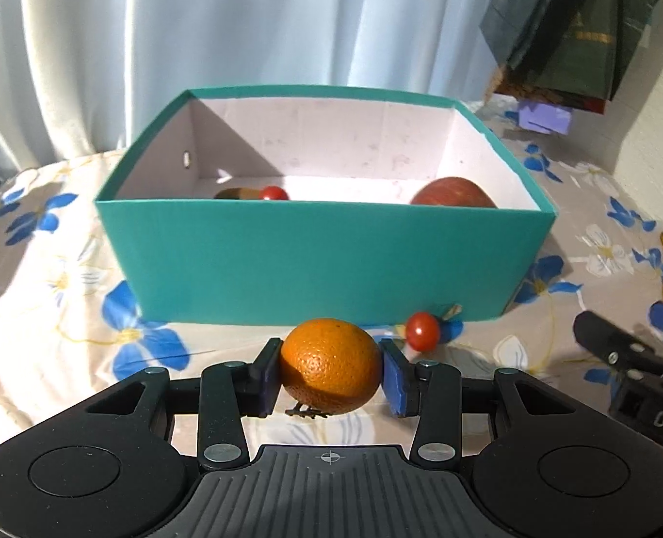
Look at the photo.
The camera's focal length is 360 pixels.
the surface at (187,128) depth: 32.9 cm
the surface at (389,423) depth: 20.9 cm
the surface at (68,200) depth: 35.0 cm
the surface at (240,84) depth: 47.0 cm
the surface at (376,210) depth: 18.4 cm
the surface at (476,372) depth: 23.7 cm
